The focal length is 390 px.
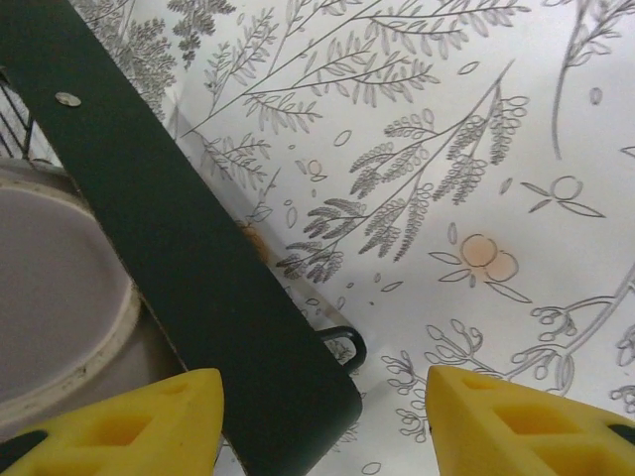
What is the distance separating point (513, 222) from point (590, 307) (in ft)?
0.100

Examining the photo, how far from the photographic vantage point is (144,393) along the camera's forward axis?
0.077 meters

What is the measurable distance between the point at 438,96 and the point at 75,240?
0.120 metres

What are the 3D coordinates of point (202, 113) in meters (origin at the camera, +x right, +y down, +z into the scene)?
(-0.056, -0.059, 0.183)

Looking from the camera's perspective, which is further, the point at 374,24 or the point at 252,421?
the point at 374,24

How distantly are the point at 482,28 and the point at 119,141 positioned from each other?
12.4 centimetres

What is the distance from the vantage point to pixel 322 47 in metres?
0.140

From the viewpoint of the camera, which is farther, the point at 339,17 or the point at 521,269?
the point at 339,17

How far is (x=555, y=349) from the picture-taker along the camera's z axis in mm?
112

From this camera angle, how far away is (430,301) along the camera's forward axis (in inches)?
5.20

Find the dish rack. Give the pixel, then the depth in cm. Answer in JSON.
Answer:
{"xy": [14, 127], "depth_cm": 32.0}

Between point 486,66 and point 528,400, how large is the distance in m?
0.089

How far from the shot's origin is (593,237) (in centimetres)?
10.2

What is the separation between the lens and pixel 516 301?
0.380 ft

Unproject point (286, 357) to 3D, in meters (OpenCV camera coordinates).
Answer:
(-0.010, 0.036, 0.118)

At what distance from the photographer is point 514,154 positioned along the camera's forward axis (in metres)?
0.110

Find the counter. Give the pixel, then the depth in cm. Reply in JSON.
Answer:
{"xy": [446, 149], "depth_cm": 12.1}

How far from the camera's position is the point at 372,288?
14.5cm

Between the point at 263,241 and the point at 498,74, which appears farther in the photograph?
the point at 263,241
